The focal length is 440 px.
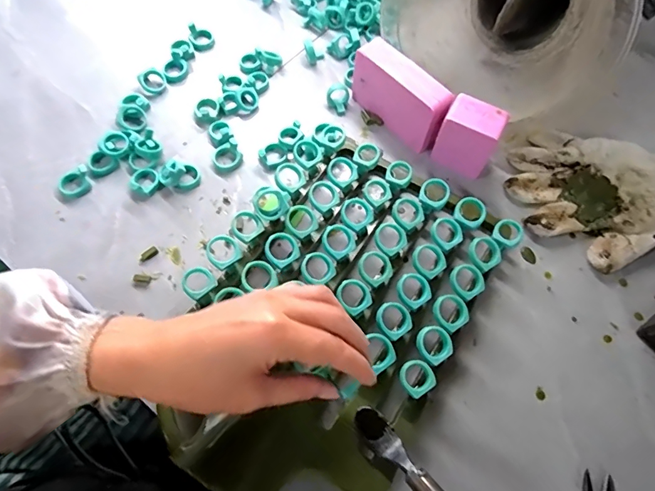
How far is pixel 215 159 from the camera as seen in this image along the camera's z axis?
46.6 cm

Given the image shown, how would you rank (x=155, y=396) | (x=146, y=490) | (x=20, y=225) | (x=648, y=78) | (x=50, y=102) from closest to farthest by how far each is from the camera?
(x=155, y=396) < (x=146, y=490) < (x=20, y=225) < (x=50, y=102) < (x=648, y=78)

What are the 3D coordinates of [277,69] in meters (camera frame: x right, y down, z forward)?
(-0.060, -0.210, 0.525)

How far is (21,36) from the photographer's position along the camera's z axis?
0.54 meters

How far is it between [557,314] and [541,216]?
9.6 centimetres

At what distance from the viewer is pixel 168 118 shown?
49.2 cm

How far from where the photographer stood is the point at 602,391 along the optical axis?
383mm

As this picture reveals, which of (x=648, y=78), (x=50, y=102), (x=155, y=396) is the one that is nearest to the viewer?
(x=155, y=396)

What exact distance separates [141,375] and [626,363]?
0.40 meters

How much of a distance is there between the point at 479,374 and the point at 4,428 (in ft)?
1.12

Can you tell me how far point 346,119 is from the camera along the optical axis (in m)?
0.50

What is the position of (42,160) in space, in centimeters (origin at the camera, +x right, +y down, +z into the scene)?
(-29.8, -8.9, 46.2)

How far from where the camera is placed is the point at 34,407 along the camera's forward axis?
9.88 inches

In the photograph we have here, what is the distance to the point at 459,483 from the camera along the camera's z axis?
0.35m

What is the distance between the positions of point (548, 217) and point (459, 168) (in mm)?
100

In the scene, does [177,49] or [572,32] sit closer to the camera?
[572,32]

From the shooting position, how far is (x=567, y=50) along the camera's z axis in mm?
434

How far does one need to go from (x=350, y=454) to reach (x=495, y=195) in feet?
0.98

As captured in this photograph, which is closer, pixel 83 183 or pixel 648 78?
pixel 83 183

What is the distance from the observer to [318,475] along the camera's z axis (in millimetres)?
315

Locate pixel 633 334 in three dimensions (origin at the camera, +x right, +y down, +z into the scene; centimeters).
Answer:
(28.1, 8.2, 40.7)

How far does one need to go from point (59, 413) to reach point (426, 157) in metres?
0.40

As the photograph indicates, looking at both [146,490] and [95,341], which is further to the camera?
[146,490]
